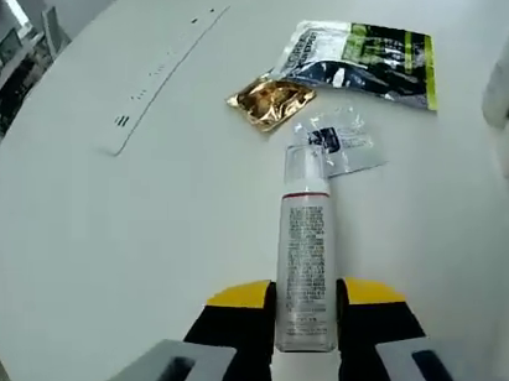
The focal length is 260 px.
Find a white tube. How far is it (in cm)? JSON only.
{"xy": [306, 246], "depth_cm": 11.5}
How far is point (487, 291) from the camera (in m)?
0.127
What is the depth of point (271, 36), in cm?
29.0
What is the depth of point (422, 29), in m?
0.266
